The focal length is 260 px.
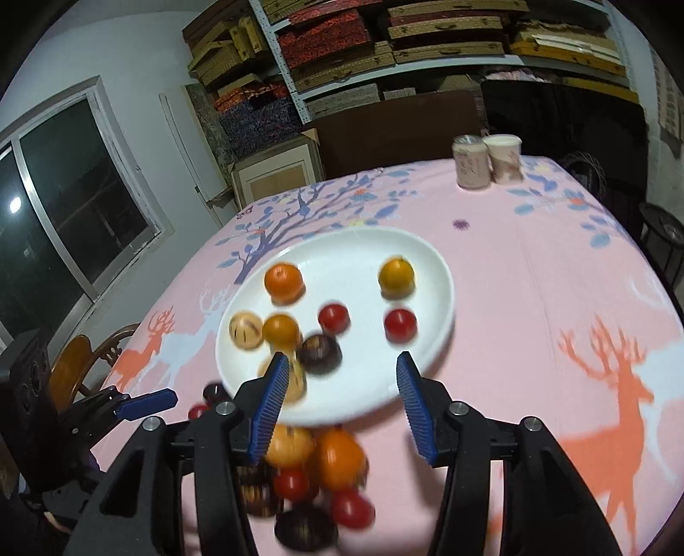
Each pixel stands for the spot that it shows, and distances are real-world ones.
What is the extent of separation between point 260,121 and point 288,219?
126.9 cm

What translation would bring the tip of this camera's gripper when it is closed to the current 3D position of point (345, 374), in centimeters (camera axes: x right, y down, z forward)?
(0.0, 3.7, 9.7)

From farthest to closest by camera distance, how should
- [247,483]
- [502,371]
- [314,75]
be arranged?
[314,75] > [502,371] > [247,483]

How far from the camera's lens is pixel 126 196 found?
40.10 inches

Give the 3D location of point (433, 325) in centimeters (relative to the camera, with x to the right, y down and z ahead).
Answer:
(7.7, 2.9, 21.8)

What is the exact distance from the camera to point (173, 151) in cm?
114.7

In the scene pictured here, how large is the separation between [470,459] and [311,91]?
152.1 centimetres

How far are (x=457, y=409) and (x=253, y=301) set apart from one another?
302 mm

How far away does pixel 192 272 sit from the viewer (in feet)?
1.674

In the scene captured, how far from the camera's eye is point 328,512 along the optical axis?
0.135 meters

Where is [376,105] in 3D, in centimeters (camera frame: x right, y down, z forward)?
(15.7, -90.9, 104.6)

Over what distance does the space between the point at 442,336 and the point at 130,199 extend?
1631 mm

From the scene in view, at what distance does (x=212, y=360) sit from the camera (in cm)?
30.0

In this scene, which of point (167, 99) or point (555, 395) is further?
point (167, 99)

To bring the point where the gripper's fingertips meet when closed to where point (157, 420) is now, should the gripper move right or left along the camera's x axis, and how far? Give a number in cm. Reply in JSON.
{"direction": "left", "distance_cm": 6.3}

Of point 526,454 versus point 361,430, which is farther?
point 361,430

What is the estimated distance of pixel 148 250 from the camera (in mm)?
1130

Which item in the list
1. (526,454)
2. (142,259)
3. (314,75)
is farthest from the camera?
(142,259)

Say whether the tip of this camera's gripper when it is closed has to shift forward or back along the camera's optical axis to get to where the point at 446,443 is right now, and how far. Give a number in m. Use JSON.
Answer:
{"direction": "back", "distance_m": 0.072}

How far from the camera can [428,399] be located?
0.258 ft

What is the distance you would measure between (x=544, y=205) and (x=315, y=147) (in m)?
1.219

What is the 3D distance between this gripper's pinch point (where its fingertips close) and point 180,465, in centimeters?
9.2

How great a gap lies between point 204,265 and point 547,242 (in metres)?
0.619

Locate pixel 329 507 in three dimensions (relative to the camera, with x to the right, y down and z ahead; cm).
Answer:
(-1.0, 15.7, 14.4)

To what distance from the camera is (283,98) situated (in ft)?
3.935

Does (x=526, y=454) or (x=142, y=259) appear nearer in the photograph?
(x=526, y=454)

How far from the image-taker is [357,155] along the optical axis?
1.241 m
